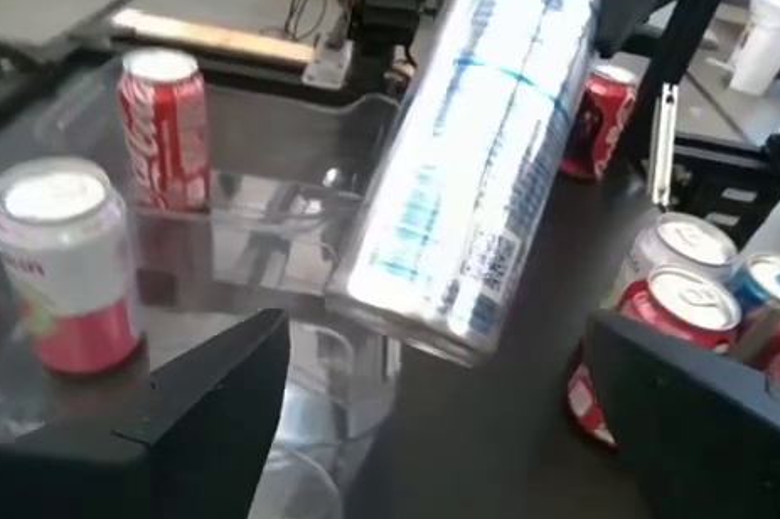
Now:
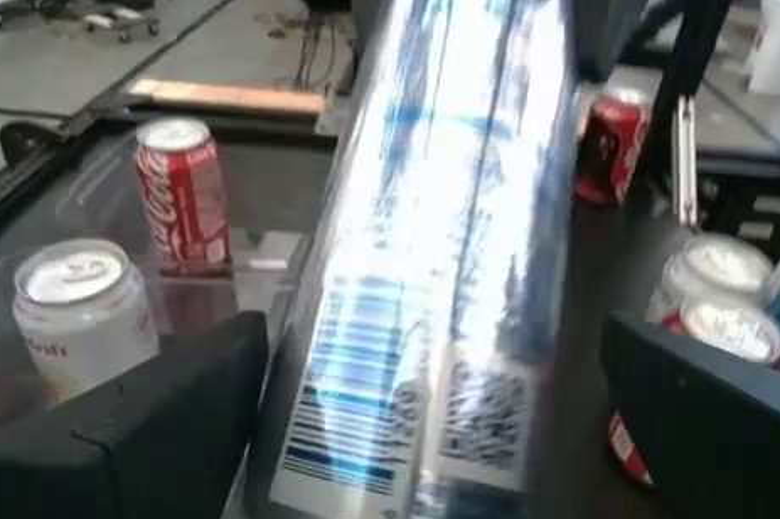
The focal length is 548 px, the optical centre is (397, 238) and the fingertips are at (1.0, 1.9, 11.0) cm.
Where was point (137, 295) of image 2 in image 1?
[117, 221]
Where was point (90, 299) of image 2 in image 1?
[69, 219]
